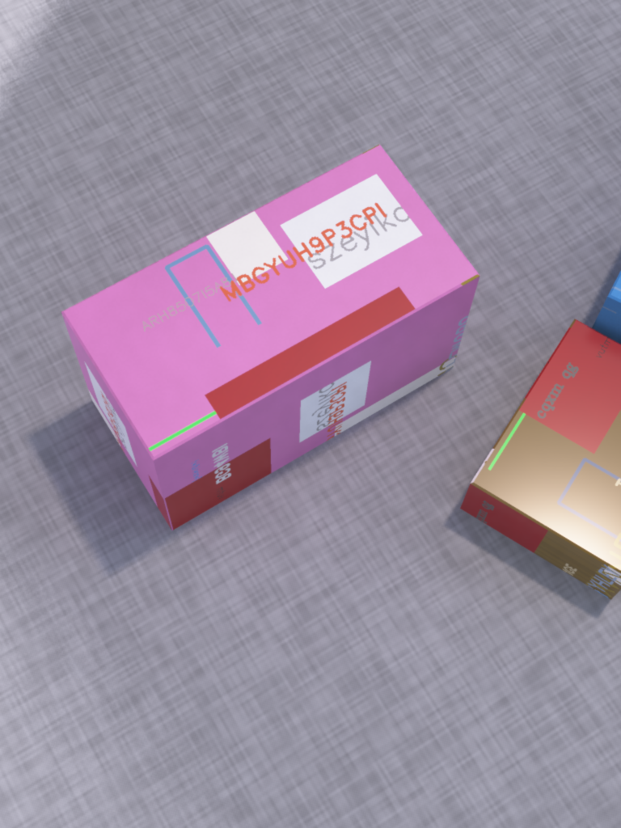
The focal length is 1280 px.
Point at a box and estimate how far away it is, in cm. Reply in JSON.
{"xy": [273, 333], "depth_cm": 44.8}
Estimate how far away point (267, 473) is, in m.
0.510
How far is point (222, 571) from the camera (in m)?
0.498
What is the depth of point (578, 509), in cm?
47.7
